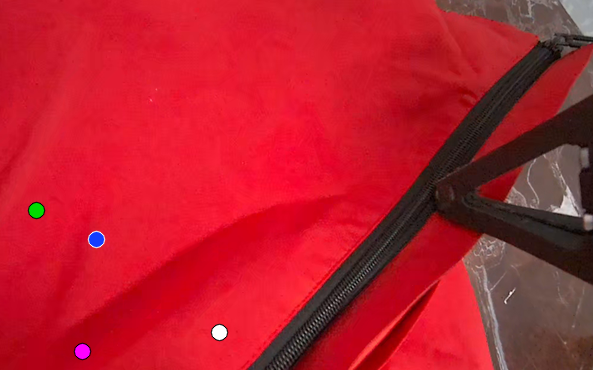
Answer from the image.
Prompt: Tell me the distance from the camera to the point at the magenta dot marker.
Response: 141 mm.

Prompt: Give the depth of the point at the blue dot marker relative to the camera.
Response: 153 mm.

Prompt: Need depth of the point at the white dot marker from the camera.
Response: 157 mm.

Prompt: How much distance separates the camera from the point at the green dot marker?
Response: 146 mm.

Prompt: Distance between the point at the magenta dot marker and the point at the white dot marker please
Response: 53 mm.

